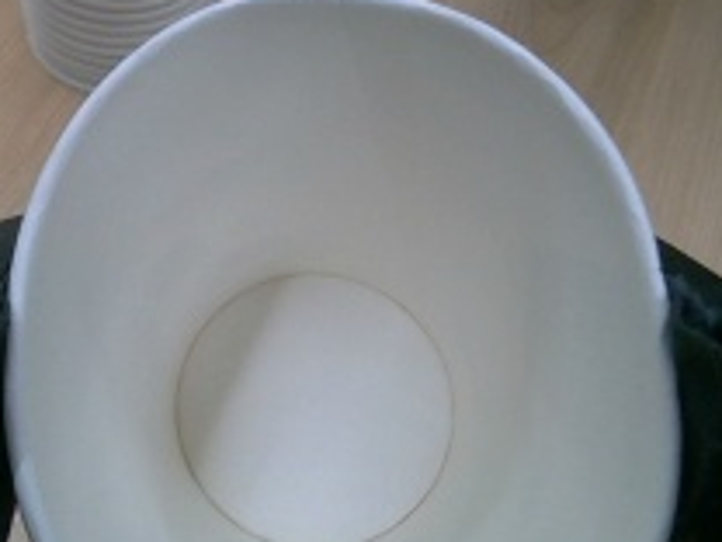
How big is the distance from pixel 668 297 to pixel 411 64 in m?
0.04

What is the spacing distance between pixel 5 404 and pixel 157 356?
48mm

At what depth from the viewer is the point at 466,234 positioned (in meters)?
0.10

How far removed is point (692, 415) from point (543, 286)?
0.02 meters

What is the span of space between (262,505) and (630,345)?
0.219 ft

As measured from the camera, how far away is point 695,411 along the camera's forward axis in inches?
3.09

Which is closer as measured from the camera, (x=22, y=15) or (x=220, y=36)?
(x=220, y=36)

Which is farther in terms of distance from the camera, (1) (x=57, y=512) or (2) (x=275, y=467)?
(2) (x=275, y=467)

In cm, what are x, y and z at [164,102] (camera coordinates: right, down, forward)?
(-2.3, -1.9, 8.5)

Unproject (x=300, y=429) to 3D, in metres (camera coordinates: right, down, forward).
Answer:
(-0.011, 0.027, 0.131)

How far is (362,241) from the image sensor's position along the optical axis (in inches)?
4.99

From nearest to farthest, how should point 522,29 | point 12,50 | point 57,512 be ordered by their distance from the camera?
point 57,512 < point 12,50 < point 522,29

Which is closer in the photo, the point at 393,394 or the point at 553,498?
the point at 553,498

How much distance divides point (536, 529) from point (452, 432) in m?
0.04

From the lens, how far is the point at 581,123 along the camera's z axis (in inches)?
3.31

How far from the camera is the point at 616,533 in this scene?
0.262 ft

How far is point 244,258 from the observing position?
12.8 centimetres

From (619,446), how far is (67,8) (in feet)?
0.71

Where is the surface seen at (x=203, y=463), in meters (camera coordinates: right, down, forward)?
(-0.027, 0.033, 0.128)

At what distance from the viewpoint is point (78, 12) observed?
232 mm

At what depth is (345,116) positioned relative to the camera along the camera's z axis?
0.10 metres

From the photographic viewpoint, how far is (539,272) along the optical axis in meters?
0.10

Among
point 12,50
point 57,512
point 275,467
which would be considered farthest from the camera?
point 12,50
